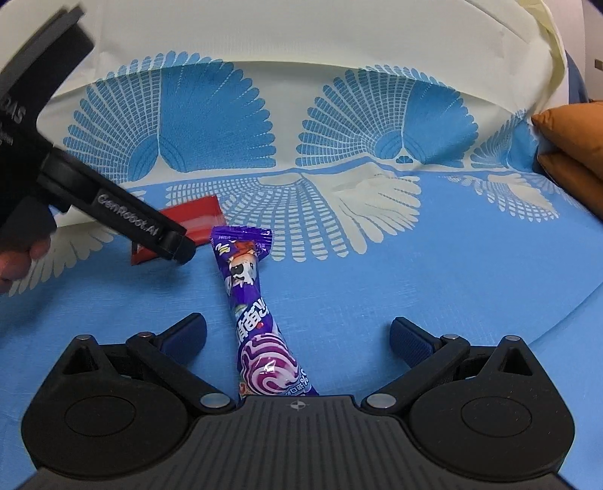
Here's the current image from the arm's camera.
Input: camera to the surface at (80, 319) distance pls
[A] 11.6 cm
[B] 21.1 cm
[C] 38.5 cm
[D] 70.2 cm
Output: A
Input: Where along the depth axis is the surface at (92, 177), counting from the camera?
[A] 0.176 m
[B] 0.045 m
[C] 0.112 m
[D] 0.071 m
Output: C
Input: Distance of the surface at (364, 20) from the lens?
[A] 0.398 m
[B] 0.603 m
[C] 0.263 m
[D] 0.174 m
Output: C
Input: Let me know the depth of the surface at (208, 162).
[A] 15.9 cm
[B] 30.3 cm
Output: B
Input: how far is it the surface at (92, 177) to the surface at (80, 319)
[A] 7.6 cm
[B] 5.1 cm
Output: A
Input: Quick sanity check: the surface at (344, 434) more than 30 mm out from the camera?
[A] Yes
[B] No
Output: A
